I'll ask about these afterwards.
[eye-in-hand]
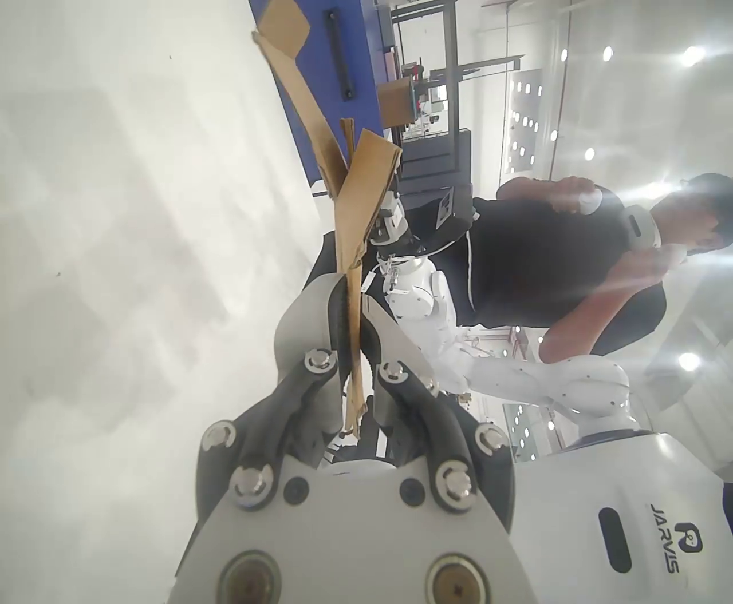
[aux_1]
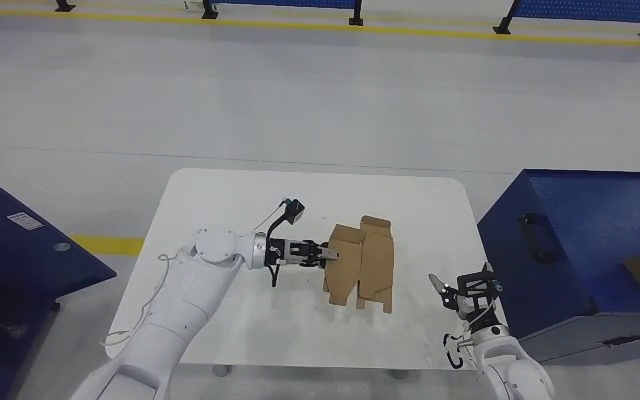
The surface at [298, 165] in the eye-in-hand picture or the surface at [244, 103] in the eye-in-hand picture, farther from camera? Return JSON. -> {"answer": "surface at [298, 165] in the eye-in-hand picture"}
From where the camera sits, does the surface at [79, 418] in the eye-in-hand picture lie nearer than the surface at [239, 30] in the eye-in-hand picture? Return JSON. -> {"answer": true}
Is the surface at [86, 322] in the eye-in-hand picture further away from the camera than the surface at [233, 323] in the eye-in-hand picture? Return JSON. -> {"answer": false}
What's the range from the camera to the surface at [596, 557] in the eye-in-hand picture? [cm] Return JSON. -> {"answer_cm": 28.7}
